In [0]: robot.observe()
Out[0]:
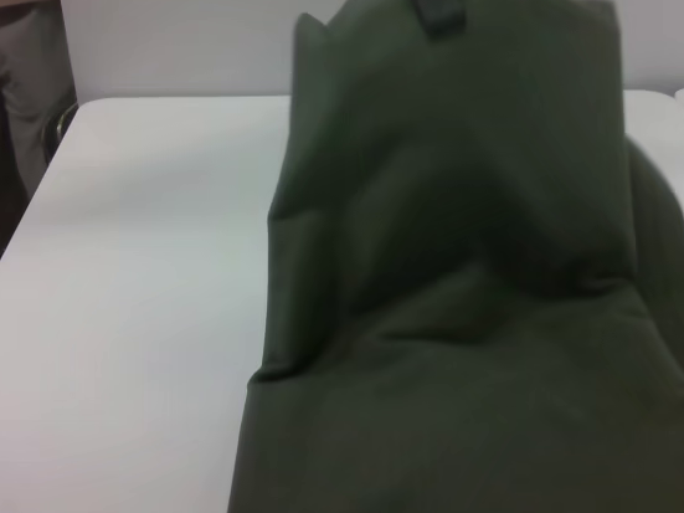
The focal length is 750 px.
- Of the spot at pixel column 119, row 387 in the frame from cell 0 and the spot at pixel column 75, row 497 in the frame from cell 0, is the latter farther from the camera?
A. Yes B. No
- B. No
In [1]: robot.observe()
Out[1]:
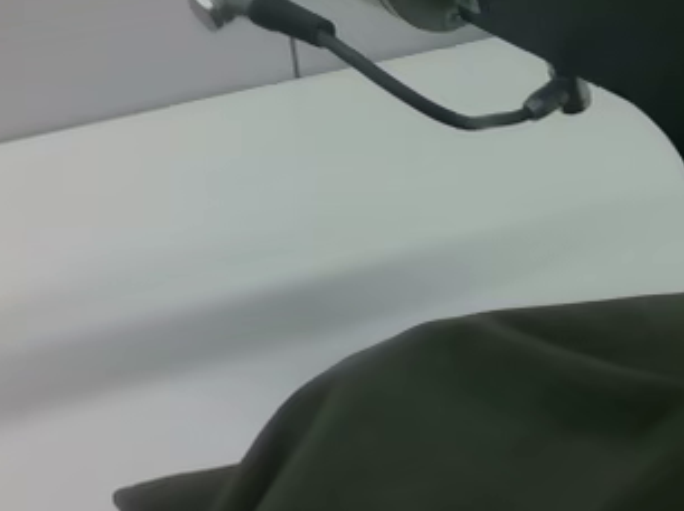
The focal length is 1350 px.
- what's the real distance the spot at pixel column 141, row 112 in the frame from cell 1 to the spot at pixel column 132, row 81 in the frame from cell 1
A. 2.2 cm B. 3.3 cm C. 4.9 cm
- A. 2.2 cm
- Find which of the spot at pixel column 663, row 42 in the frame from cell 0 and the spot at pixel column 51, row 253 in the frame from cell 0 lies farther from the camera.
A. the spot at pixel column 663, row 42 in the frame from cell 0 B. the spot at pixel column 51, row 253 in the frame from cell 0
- A. the spot at pixel column 663, row 42 in the frame from cell 0
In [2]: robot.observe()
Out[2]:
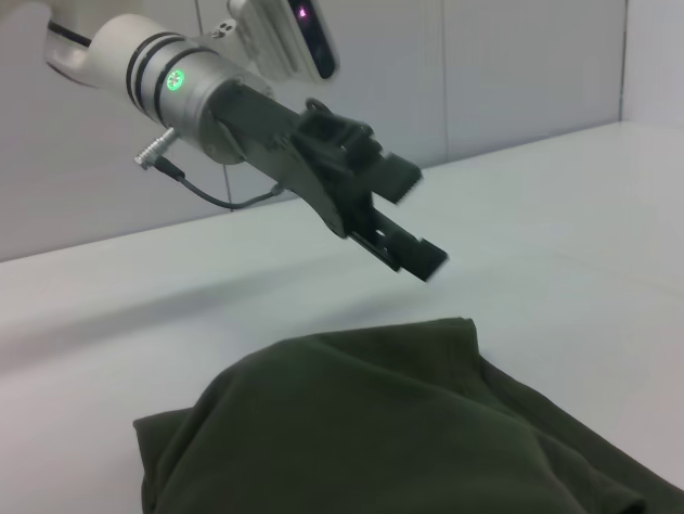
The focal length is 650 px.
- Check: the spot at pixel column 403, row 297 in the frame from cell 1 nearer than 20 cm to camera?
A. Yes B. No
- B. No
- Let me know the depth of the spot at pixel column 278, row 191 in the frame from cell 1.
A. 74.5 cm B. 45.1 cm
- A. 74.5 cm
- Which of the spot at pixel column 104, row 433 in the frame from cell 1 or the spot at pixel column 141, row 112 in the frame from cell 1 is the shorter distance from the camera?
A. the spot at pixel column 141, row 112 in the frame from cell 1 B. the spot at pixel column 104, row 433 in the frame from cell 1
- B. the spot at pixel column 104, row 433 in the frame from cell 1
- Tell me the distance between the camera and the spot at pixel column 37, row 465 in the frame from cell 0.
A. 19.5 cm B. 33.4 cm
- B. 33.4 cm
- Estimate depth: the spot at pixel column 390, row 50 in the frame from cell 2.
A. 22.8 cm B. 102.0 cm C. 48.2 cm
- B. 102.0 cm
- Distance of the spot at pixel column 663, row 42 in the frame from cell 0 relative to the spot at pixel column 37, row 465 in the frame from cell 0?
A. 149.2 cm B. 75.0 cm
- B. 75.0 cm
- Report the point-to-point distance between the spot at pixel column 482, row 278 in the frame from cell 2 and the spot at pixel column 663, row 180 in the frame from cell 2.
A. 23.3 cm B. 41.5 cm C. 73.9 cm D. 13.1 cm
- B. 41.5 cm
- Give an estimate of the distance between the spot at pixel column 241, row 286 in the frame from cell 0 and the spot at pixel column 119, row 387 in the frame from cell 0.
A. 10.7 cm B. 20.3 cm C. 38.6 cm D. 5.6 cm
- A. 10.7 cm
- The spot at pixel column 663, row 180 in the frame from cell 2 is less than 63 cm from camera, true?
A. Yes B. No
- B. No
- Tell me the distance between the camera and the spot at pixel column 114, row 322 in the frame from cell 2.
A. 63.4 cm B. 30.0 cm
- A. 63.4 cm
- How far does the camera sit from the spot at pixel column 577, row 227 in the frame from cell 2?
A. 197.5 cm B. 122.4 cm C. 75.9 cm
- C. 75.9 cm
